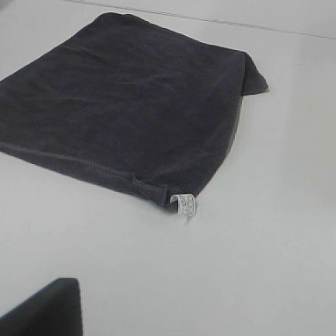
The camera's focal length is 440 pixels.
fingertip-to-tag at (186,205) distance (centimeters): 31.9
